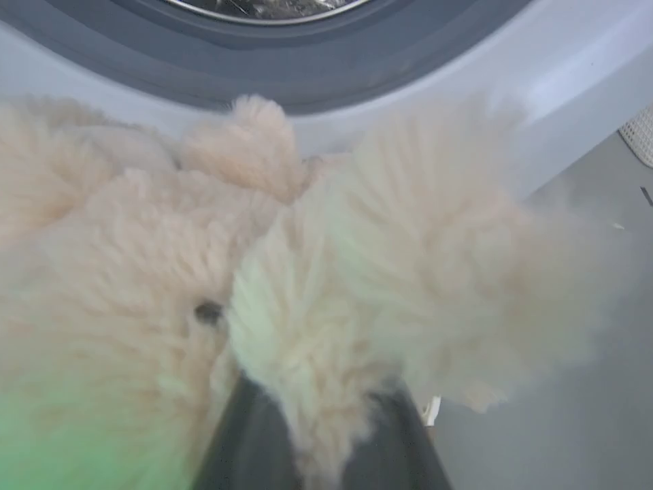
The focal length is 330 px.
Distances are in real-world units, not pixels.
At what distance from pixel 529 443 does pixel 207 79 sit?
2.079 ft

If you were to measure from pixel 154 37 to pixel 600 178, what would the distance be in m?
1.065

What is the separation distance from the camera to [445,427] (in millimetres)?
480

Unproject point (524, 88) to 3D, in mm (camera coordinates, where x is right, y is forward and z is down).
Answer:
(143, 233, -114)

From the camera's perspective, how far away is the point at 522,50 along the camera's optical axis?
208 millimetres

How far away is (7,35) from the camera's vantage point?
16.7 centimetres

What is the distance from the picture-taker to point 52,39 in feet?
0.568

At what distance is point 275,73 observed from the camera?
211 mm

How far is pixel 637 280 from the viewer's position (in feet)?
2.379

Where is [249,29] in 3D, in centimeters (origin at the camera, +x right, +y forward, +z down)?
(-5.5, 22.6, -15.1)

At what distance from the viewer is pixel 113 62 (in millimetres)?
190

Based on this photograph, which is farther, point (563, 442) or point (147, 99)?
point (563, 442)

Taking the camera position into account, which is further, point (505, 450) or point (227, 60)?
point (505, 450)

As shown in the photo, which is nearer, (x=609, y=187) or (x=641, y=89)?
(x=641, y=89)

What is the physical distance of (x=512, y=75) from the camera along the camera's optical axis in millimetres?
225

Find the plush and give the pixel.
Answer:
(185,286)

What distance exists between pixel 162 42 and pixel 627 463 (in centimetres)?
84.5
